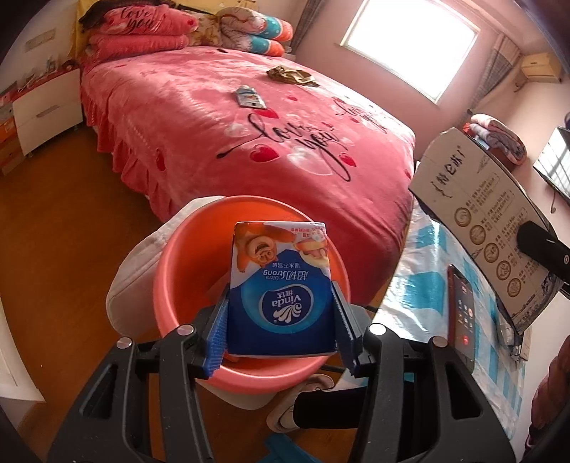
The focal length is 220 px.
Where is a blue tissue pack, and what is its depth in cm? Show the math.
Location: (280, 311)
Edge pixels: (229, 289), (331, 289)
Apparent size = 331 - 229 = 102 px
Real size ≈ 4.9 cm
Depth = focal length * real size / apparent size = 220 * 4.9 / 102 = 10.6 cm
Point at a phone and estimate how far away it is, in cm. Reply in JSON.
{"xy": [462, 306], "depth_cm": 18.0}
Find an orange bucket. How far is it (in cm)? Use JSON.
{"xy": [196, 256], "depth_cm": 27.2}
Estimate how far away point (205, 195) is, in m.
0.424
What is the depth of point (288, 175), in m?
0.372
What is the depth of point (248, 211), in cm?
27.6
